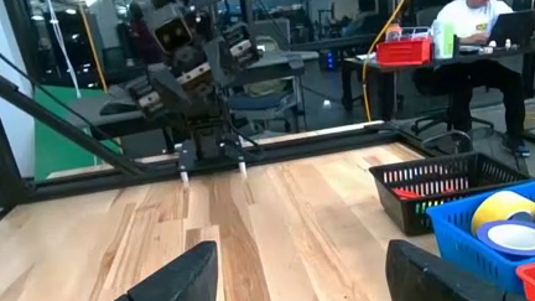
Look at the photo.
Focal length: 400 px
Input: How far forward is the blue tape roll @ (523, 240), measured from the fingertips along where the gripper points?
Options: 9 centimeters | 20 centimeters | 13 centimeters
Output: 20 centimeters
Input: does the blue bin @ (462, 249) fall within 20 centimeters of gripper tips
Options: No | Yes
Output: No
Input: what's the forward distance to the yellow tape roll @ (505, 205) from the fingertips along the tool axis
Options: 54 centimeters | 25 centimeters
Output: 25 centimeters
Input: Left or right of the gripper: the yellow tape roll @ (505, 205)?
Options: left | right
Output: right
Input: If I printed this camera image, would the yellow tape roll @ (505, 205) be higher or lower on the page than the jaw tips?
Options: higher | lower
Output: higher
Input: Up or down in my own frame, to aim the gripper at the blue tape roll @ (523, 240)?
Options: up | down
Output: down
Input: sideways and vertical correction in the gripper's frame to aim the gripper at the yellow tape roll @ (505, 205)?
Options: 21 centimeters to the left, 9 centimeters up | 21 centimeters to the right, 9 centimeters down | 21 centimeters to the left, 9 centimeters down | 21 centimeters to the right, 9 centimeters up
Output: 21 centimeters to the right, 9 centimeters down
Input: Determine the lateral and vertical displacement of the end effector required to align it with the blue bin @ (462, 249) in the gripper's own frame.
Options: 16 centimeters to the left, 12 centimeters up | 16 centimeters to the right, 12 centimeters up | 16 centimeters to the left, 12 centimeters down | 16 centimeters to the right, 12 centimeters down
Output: 16 centimeters to the right, 12 centimeters down
